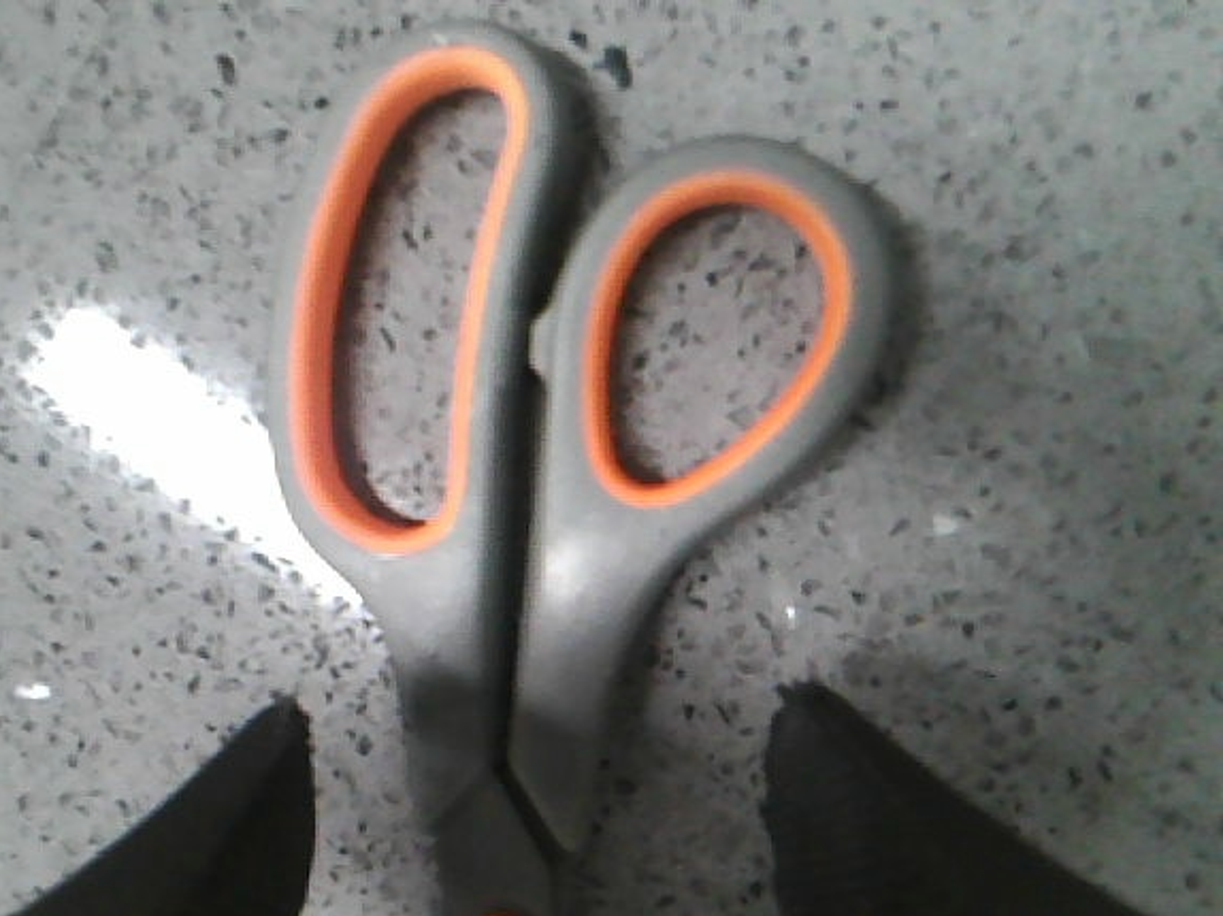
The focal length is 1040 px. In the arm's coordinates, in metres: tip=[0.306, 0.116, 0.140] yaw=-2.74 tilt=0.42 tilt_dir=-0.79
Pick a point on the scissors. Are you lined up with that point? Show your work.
Scissors: pixel (510, 597)
Going straight down, the gripper lands at: (576, 737)
Gap right in the image ≈ -0.009 m
Gap up in the image ≈ 0.018 m
Image right, in the arm's axes = (cos(yaw), sin(yaw)) = (cos(-2.74), sin(-2.74)) = (-0.920, -0.391)
Image up, in the arm's axes = (-sin(yaw), cos(yaw)) = (0.391, -0.920)
Move = gap right × image right + gap up × image up = -0.009 × (-0.920, -0.391) + 0.018 × (0.391, -0.920) = (0.015, -0.013) m
Target = tip + move = (0.306, 0.116) + (0.015, -0.013) = (0.321, 0.103) m
Length of the move = √(0.015² + (-0.013)²) = 0.01985 m
Lined up (within 0.02 m)? 0.01985 < 0.02, so yes
